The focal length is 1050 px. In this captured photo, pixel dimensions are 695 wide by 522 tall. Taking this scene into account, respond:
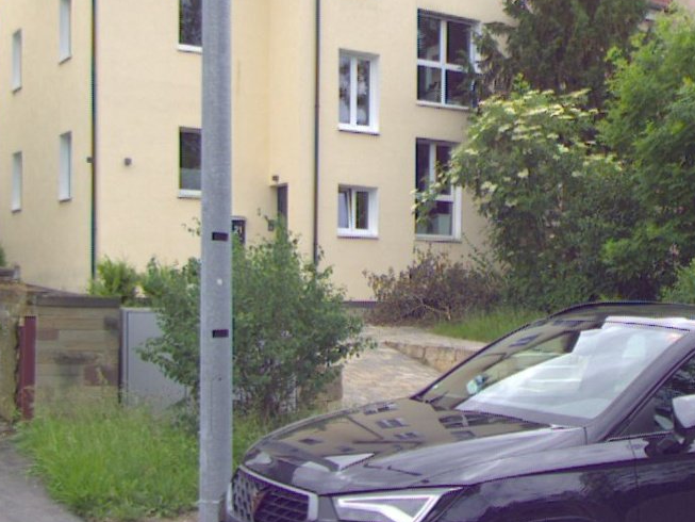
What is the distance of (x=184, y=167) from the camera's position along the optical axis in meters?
23.3

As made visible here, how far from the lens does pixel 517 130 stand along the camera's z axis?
18.8m

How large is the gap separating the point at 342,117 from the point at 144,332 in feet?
45.4

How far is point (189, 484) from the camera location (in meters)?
7.99

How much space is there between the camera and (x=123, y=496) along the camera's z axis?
7.56m

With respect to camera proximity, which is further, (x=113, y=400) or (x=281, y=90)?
(x=281, y=90)

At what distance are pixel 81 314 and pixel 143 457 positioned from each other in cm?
277

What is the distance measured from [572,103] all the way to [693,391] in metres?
18.7

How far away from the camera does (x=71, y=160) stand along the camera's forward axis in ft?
77.1

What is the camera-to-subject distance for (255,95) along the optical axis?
2376 cm

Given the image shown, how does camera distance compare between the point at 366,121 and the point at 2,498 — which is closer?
the point at 2,498

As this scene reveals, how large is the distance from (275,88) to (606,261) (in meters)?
9.10

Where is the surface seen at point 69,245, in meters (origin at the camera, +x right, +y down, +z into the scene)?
(-6.06, -0.29, 23.61)

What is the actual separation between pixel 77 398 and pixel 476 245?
52.8 ft

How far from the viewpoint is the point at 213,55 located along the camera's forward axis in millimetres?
6922

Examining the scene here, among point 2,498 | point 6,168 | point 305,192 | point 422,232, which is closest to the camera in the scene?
point 2,498

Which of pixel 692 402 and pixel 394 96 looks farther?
pixel 394 96

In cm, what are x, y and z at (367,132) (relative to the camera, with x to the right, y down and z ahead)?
(50, -274, 2361)

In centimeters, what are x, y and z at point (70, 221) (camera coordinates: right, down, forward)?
(-601, -82, 2356)

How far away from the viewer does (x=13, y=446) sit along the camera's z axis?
30.2ft

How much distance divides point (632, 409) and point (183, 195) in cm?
1937

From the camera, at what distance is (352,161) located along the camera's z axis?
23361mm

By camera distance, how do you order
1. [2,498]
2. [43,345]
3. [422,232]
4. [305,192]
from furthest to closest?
[422,232]
[305,192]
[43,345]
[2,498]
